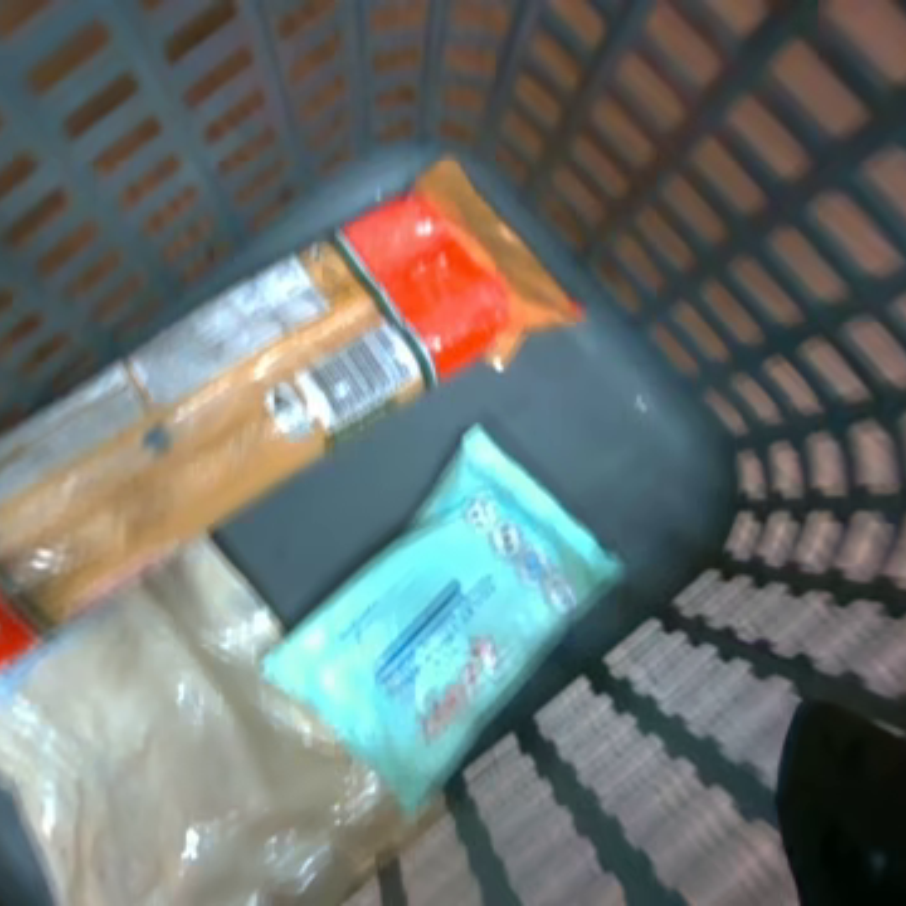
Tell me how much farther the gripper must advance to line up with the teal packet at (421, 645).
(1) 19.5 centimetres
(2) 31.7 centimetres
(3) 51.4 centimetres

(1) 19.5 centimetres

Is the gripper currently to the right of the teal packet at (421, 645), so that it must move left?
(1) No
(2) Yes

(1) No

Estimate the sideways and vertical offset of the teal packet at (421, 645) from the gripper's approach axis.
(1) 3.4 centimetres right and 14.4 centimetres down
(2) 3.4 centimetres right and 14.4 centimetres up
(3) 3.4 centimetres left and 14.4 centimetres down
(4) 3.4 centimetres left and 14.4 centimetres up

(1) 3.4 centimetres right and 14.4 centimetres down

